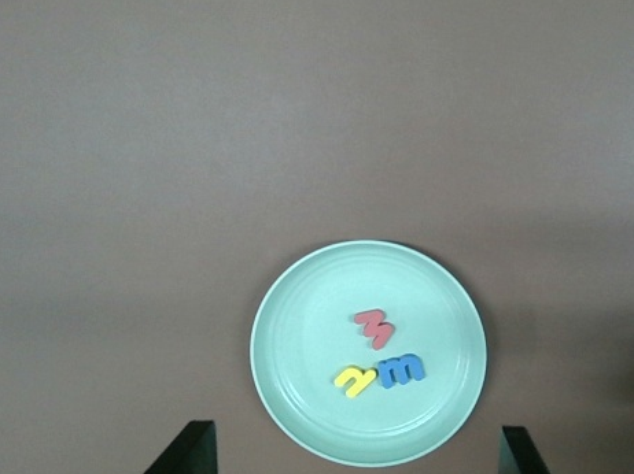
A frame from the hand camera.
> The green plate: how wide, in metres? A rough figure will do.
0.20
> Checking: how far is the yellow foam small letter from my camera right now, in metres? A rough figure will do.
0.47
